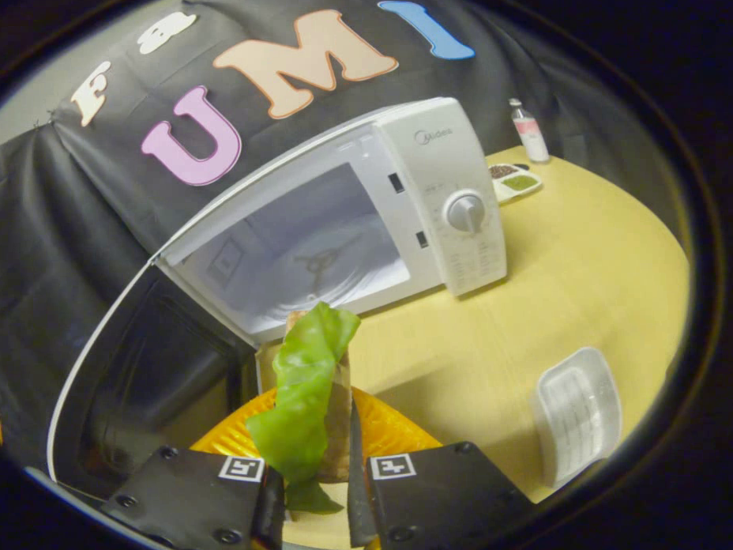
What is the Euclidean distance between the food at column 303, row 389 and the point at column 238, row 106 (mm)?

Roughly 689 millimeters in a straight line.

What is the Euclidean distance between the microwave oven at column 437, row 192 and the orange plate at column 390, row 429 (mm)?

Roughly 221 millimeters in a straight line.

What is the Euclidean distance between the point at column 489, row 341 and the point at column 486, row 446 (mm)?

Roughly 141 millimeters in a straight line.

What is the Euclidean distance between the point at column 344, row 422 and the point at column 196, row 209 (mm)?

Roughly 780 millimeters in a straight line.

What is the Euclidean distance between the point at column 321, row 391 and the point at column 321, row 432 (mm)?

Roughly 21 millimeters in a straight line.

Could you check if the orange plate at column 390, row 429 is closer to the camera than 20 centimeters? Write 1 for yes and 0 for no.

1

